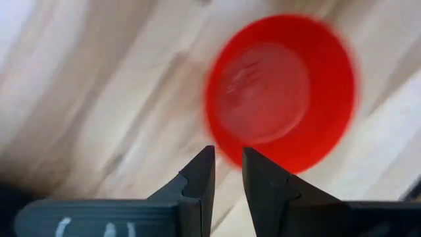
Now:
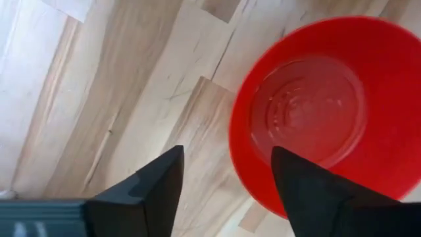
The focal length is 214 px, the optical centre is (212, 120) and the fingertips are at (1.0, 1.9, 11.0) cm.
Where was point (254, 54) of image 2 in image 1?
[227, 34]
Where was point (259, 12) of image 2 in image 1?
[232, 2]
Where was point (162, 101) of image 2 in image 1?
[140, 69]
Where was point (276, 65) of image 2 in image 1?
[242, 48]
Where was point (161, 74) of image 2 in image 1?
[142, 45]
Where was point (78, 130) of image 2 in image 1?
[53, 89]
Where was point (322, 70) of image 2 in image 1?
[278, 57]
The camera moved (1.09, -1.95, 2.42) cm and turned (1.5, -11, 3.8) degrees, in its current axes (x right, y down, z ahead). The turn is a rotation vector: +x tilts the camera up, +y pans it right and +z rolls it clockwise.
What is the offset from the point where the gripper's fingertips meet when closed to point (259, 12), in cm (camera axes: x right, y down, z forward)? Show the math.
Same point in image 1: (232, 2)
Lens distortion: small
With the camera's turn undone = (232, 2) rotated by (-1.5, 11, -3.8) degrees = (266, 3)
Parallax in y = 3 − 12 = -9 px, too small to triangulate
Estimated depth ≈ 14.4 cm
Right of the camera = (x − centre x) × depth / focal length = (259 − 212) × 14.4 / 214 = 3.2 cm
Down from the camera = (y − centre y) × depth / focal length = (12 − 120) × 14.4 / 214 = -7.3 cm
Offset = (right, down, depth) − fingertips = (3.2, -7.3, 14.4) − (1.0, 1.9, 11.0) = (2.2, -9.2, 3.4) cm
Is that point where the fingertips would close? no
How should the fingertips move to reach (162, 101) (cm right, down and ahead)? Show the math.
Same point in image 1: (140, 69)
Lens distortion: small
With the camera's turn undone = (140, 69) rotated by (-1.5, 11, -3.8) degrees = (181, 80)
Parallax in y = 80 − 101 = -21 px
Pixels from centre = 80 − 120 = -40 px
Depth = (focal length × move down − pixels from centre × move ahead) / parallax = (214 × (-1.95) − (-40) × 2.42) / (-21) = (-417.3 − (-96.8)) / (-21) = -320.5 / (-21) = 15.3 cm
Right of the camera = (x − centre x) × depth / focal length = (162 − 212) × 15.3 / 214 = -3.6 cm
Down from the camera = (y − centre y) × depth / focal length = (101 − 120) × 15.3 / 214 = -1.4 cm
Offset = (right, down, depth) − fingertips = (-3.6, -1.4, 15.3) − (1.0, 1.9, 11.0) = (-4.6, -3.3, 4.3) cm
Is that point where the fingertips would close? no
